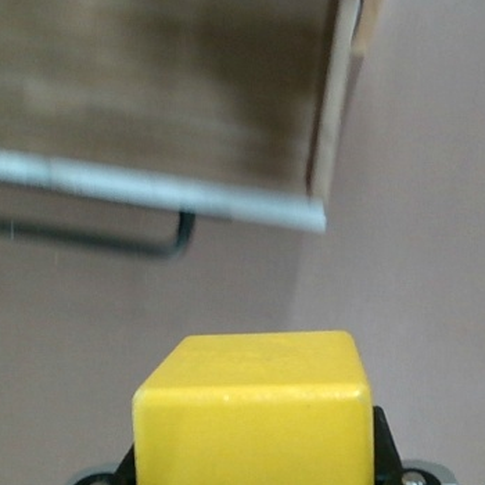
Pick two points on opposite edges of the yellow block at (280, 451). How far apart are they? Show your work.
Actual size ~ 5.0 cm
Opposite edges: (136, 455), (371, 449)
Size in pixels = sqrt((371 - 136)**2 + (455 - 449)**2) = 235 px
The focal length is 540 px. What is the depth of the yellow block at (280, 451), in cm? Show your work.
Depth = focal length * actual size / size in pixels = 540 * 5.0 / 235 = 11.5 cm
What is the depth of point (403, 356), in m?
0.457
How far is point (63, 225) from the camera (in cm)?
45.0
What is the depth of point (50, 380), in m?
0.459
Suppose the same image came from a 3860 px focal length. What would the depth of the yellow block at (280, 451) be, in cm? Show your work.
Depth = focal length * actual size / size in pixels = 3860 * 5.0 / 235 = 82.1 cm
